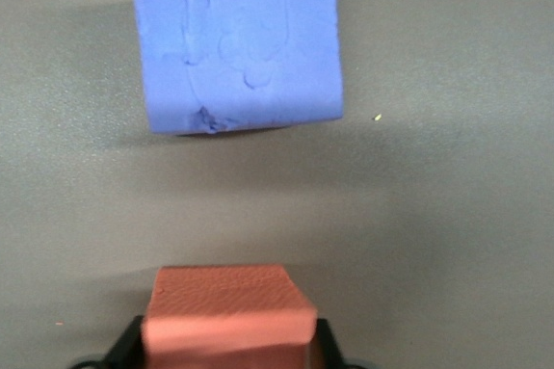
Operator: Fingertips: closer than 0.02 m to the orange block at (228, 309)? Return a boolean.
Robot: false
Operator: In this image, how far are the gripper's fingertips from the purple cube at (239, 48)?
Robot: It's 0.122 m.
